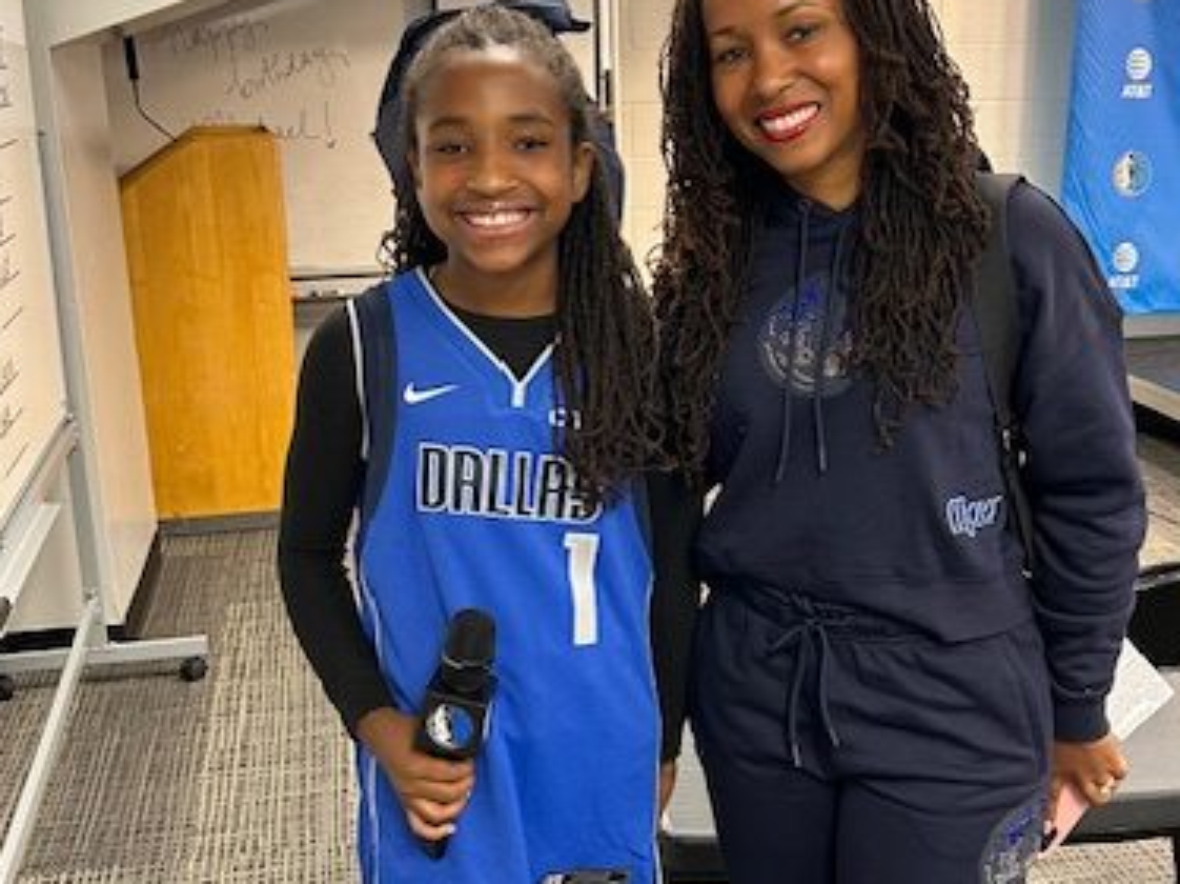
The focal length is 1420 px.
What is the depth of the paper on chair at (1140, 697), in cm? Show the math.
Opposite edges: (1109, 732), (1167, 680)
True size ≈ 9.5 cm
Size in pixels = sqrt((1167 - 1109)^2 + (732 - 680)^2) = 78 px
Depth = focal length * true size / size in pixels = 1420 * 9.5 / 78 = 172.9 cm
